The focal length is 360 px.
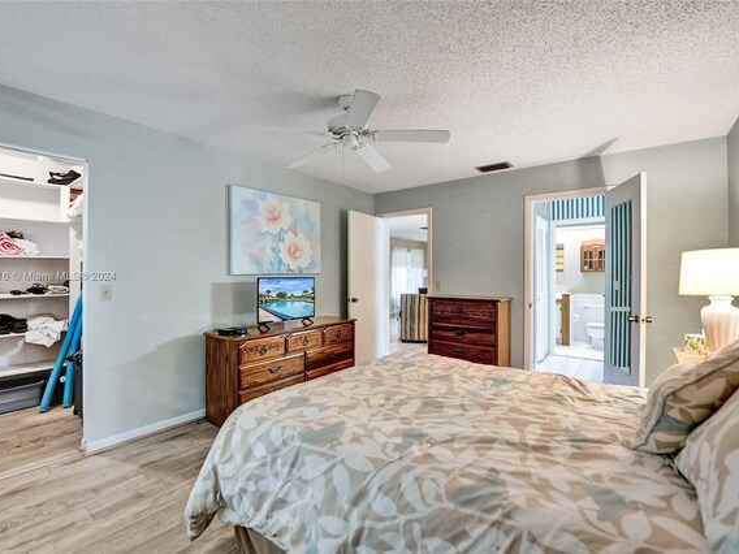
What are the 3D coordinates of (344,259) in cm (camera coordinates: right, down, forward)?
(-34, -23, 473)

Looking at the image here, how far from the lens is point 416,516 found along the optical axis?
1010 millimetres

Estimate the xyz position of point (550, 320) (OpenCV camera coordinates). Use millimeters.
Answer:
(2943, 708, 5950)

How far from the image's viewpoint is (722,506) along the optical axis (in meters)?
0.80

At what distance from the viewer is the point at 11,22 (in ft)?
5.50

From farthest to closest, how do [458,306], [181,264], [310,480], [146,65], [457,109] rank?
[458,306]
[181,264]
[457,109]
[146,65]
[310,480]

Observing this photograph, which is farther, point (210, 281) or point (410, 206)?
point (410, 206)

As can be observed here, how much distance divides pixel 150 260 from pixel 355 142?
189 cm

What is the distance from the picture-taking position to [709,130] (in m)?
2.93

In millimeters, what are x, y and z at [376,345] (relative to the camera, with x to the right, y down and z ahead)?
(92, 937, 4994)

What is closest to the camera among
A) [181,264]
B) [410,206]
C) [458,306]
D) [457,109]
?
[457,109]

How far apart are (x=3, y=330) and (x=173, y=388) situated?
6.05 ft

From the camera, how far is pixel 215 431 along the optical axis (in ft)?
9.76

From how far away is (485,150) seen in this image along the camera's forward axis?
3.40 m

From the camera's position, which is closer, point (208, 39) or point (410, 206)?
point (208, 39)

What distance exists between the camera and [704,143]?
3092mm

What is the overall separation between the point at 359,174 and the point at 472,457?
3.59 meters

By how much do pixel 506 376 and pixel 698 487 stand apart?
3.83ft

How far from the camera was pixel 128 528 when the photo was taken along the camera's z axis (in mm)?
1808

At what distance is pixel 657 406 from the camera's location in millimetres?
1185

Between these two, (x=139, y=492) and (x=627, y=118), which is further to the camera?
(x=627, y=118)

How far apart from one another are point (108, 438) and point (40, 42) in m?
2.53

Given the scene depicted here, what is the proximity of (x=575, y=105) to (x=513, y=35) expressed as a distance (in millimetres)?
1018
